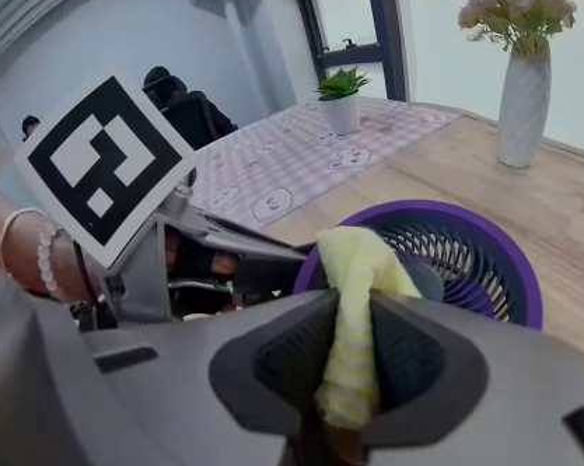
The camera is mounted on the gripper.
<question>Out of the surface at (290, 150) and the yellow cloth, which is closer in? (Use n/a if it's out of view.)</question>
<answer>The yellow cloth</answer>
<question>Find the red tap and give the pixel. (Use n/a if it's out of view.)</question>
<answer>n/a</answer>
